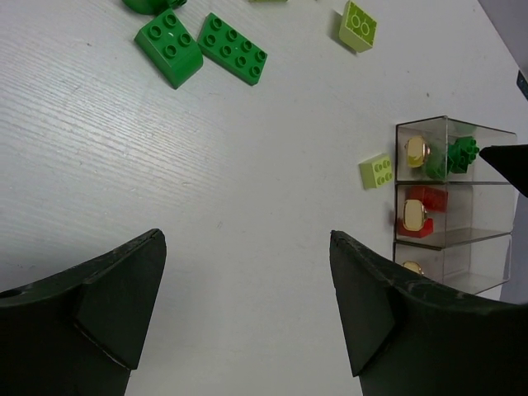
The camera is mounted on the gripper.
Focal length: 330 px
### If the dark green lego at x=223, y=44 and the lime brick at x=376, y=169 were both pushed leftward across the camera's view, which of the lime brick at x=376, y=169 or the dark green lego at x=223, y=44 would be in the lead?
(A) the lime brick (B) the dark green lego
B

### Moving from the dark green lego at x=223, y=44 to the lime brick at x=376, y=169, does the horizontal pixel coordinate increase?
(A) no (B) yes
B

